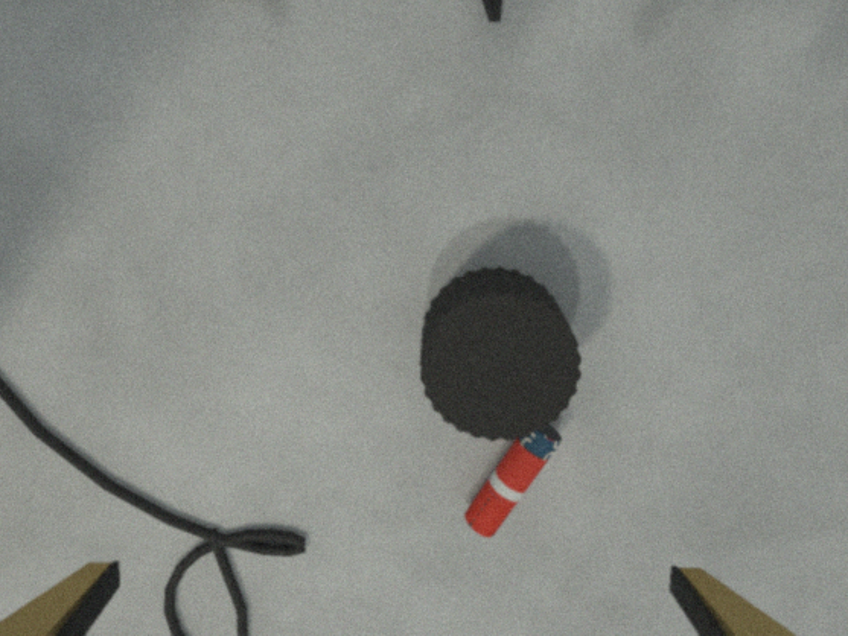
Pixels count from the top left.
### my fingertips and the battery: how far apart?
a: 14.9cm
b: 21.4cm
a: 14.9cm

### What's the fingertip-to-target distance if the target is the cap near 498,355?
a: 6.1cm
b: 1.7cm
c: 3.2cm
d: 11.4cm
d: 11.4cm

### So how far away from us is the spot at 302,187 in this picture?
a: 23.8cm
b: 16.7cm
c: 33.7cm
a: 23.8cm

